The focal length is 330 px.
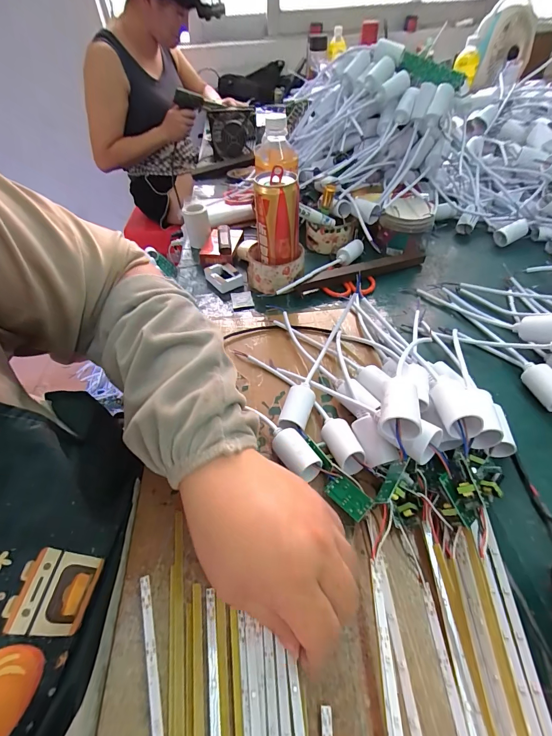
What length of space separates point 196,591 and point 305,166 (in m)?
0.665

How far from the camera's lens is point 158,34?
3.335ft

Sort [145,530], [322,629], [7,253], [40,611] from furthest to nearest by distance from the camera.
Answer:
[145,530] → [7,253] → [40,611] → [322,629]

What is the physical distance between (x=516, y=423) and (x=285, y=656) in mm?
298

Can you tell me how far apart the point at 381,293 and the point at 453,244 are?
233 millimetres

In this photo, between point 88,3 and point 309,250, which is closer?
point 309,250

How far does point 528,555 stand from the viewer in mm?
256

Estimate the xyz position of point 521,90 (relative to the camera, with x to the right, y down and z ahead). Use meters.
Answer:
(0.503, -0.568, 0.683)

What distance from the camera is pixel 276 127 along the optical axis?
18.67 inches

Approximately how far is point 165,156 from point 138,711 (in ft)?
4.633

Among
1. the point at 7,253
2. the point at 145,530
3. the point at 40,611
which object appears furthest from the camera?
the point at 145,530

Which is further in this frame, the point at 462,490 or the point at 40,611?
the point at 462,490

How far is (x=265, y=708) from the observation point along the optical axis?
204 mm

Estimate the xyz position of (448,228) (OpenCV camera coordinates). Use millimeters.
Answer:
(321, -259, 621)

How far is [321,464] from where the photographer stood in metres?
0.289

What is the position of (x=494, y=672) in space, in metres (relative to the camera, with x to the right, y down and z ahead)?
(0.130, 0.181, 0.198)

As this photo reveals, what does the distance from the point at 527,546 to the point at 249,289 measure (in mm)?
435

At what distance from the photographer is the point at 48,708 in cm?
19.8

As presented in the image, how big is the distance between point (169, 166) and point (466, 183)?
1010mm

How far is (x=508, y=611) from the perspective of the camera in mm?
229

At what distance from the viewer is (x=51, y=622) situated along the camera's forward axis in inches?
7.86

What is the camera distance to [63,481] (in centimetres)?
22.4

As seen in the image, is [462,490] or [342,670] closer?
[342,670]
